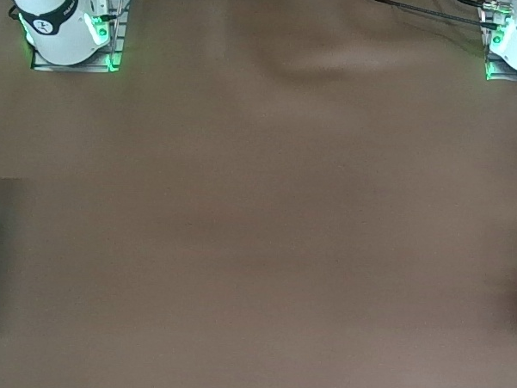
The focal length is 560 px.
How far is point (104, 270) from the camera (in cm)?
110.1
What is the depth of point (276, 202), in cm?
114.9
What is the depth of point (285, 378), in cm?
103.4
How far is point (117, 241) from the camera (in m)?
1.12
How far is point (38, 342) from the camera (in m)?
1.06
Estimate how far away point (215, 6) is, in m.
1.30
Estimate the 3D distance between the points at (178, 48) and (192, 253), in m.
0.49
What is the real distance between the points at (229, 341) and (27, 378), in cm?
37.6
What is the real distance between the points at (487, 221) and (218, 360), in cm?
60.3
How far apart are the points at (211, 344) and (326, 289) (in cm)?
24.4
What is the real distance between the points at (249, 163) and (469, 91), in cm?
51.0
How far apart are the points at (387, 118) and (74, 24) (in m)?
0.69
